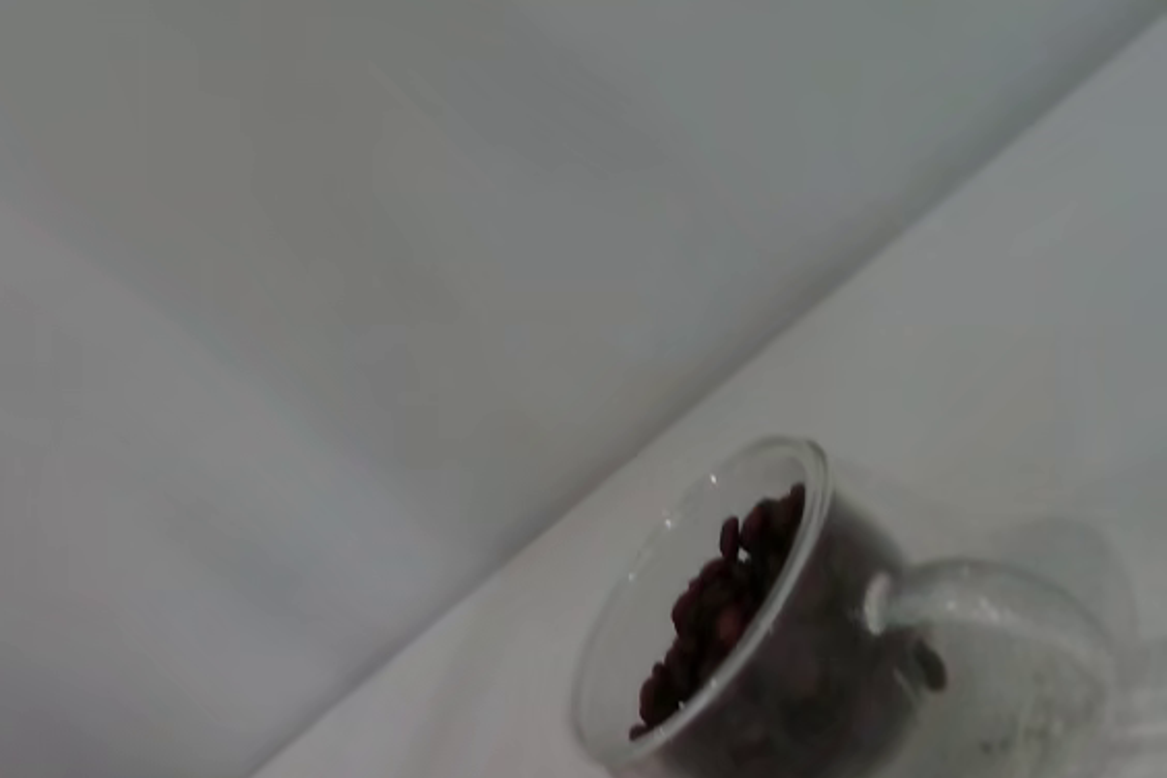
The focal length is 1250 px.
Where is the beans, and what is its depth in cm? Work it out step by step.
Location: (723, 603)
Endpoints: (637, 737), (784, 492)
Size in the image = sqrt((784 - 637)^2 + (737 - 492)^2) = 286 px
Physical size ≈ 6.5 cm
Depth = focal length * physical size / size in the image = 1250 * 6.5 / 286 = 28.4 cm
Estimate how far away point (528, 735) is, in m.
0.515
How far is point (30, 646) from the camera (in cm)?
87.6
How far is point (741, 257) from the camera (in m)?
0.559
